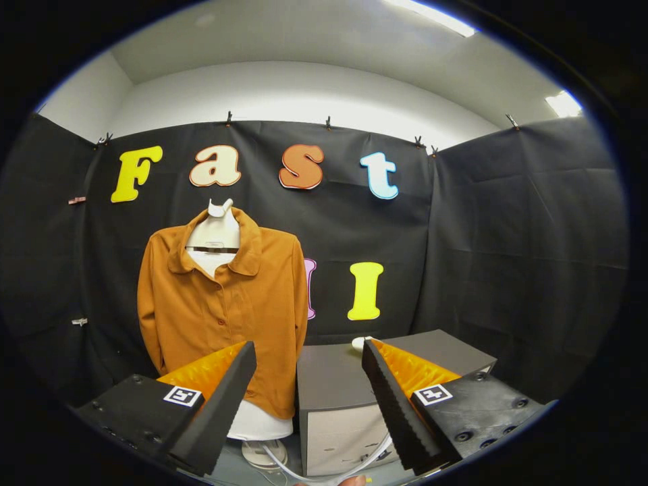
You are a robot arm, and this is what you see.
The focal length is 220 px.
Identify whichever of the grey box at pixel (340, 398) and the orange shirt at pixel (221, 304) lies farther from the camera.
=> orange shirt
what is distance of the point at (403, 285) to the camera
Use cm.
=> 103.3
Tell me the distance between the camera and the point at (403, 174). Use cm.
=> 105.1
Measure the straight-line distance from the point at (154, 360) to the orange shirt at pixel (221, 304). Use cm.
=> 30.1
Please tell me the depth of the point at (211, 366) as seen from the camera. Use cm.
=> 9.2
